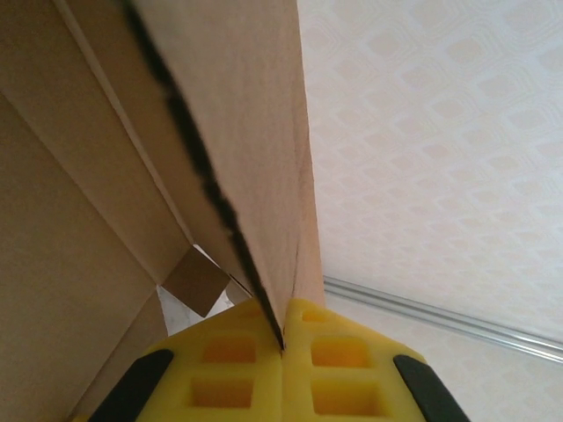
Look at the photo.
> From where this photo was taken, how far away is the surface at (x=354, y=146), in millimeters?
Its depth is about 453 mm.
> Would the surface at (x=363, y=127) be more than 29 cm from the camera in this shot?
Yep.
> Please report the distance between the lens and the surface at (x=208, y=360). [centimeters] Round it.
Approximately 7 cm.
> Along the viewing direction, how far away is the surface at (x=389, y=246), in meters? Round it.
About 0.63 m.
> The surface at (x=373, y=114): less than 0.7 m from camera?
Yep.
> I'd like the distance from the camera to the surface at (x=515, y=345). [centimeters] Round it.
The camera is 71 cm from the surface at (x=515, y=345).
